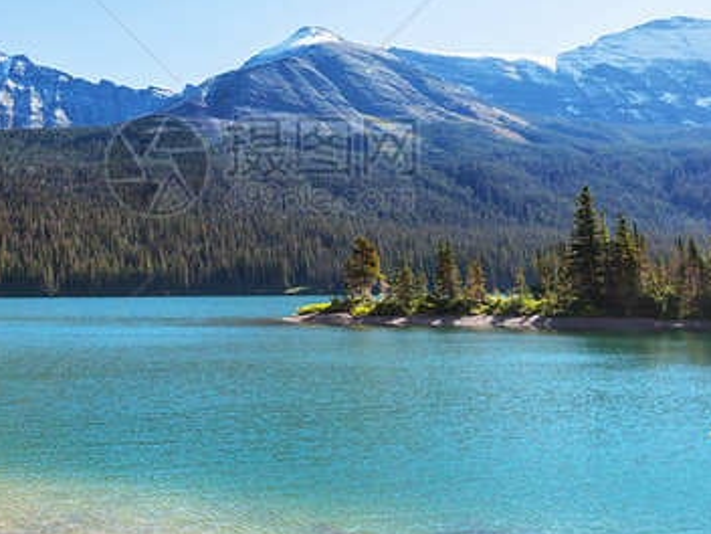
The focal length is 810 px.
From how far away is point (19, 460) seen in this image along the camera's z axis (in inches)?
795

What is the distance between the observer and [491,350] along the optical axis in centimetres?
5421

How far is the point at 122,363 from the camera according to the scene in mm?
44153

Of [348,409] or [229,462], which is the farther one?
[348,409]

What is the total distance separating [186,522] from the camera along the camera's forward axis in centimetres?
1554

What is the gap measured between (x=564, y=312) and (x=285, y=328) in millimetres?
26381

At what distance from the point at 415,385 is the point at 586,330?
4138 centimetres

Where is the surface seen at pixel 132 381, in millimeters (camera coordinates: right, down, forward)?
(-10156, 5034, 36503)

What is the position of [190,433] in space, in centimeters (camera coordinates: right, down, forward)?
(-496, 482, 2434)

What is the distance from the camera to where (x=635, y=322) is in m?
77.6

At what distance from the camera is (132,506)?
54.0ft

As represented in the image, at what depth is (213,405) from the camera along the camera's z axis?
29850mm

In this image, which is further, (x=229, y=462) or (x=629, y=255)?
(x=629, y=255)

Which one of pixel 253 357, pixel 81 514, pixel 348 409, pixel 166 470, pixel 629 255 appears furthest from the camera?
pixel 629 255

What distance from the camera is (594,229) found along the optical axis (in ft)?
259

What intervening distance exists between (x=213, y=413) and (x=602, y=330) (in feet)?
174

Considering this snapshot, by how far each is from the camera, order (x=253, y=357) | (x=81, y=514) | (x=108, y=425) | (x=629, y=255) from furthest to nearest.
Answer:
(x=629, y=255), (x=253, y=357), (x=108, y=425), (x=81, y=514)

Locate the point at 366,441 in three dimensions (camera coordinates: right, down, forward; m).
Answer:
(0.17, 4.85, 24.10)

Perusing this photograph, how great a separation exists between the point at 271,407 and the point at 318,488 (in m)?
11.4

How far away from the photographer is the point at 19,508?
52.5 ft

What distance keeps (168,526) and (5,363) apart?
32.2 m

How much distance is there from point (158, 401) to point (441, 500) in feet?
51.2

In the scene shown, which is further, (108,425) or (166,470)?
(108,425)
